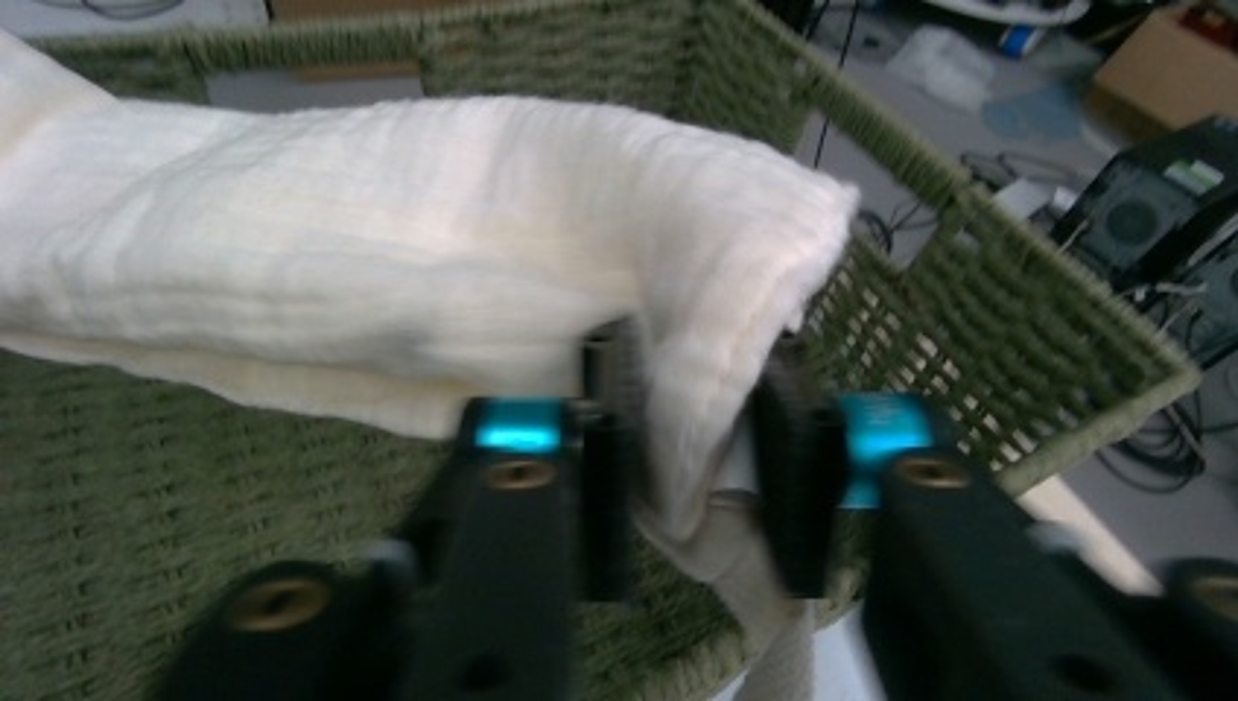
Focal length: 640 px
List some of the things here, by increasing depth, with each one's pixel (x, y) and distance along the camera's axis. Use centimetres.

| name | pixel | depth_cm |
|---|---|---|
| green woven basket | [127, 503] | 22.7 |
| black electronic device | [1134, 226] | 115.7 |
| black cable | [1178, 462] | 118.2 |
| black electronic device | [1198, 311] | 119.9 |
| black cable | [1166, 308] | 124.2 |
| black cable | [982, 167] | 171.1 |
| black cable | [1017, 162] | 176.2 |
| cardboard box | [1166, 77] | 180.7 |

